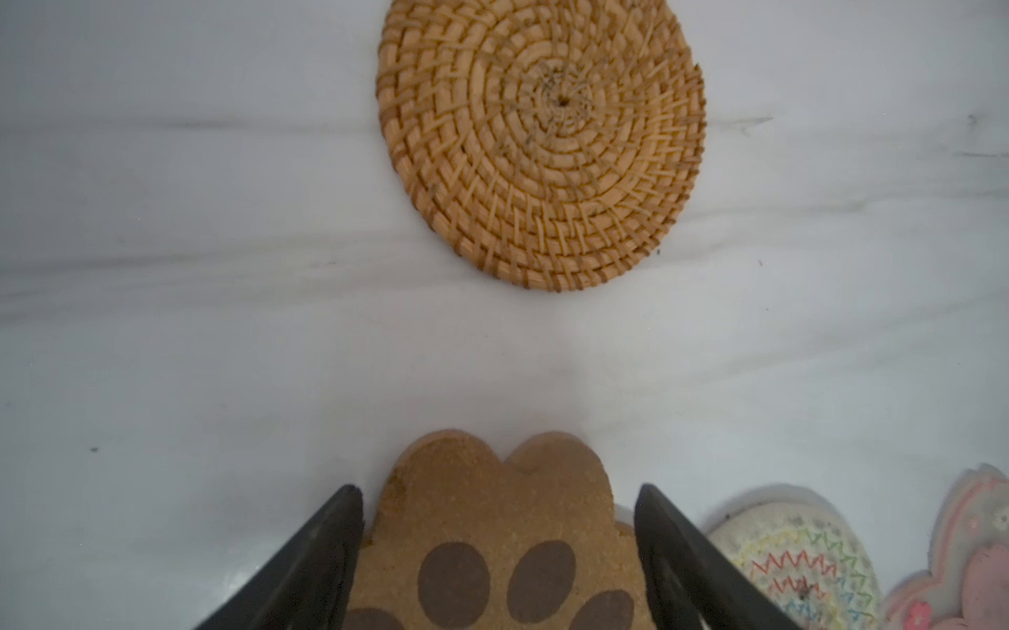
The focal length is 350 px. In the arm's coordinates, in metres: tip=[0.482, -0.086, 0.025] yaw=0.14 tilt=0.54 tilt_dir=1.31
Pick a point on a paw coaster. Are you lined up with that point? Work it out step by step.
Paw coaster: at (494, 539)
Where the gripper would land: (488, 494)
Error right in the picture ≈ 0.001 m
Error up in the picture ≈ -0.013 m
Picture right, in the arm's axes = (cos(yaw), sin(yaw)) = (cos(0.14), sin(0.14)) = (0.990, 0.140)
Picture up, in the arm's axes = (-sin(yaw), cos(yaw)) = (-0.140, 0.990)
Move = error right * picture right + error up * picture up = 0.001 * (0.990, 0.140) + (-0.013) * (-0.140, 0.990) = (0.003, -0.013) m
New position = tip + move = (0.482, -0.086) + (0.003, -0.013) = (0.485, -0.099) m
Distance to move = sqrt(0.003^2 + (-0.013)^2) = 0.013 m
Lined up (within 0.02 m)? 0.013 < 0.02, so yes
